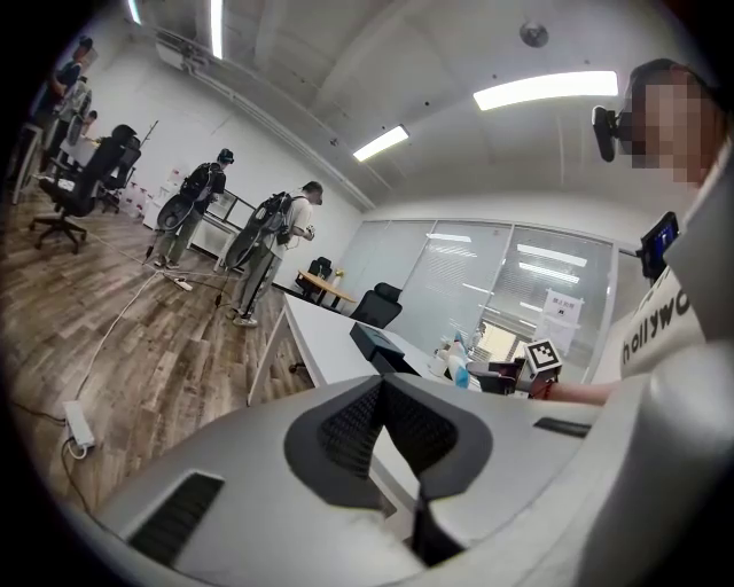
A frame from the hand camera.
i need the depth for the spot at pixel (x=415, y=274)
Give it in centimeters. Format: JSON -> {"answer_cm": 233.1}
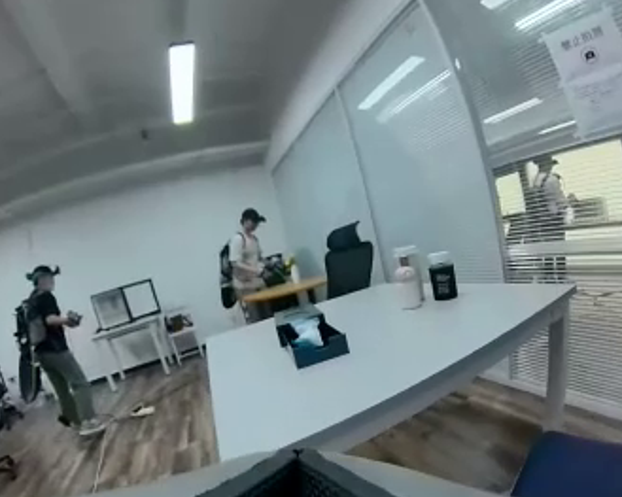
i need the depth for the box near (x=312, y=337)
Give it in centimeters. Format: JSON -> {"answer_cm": 71.0}
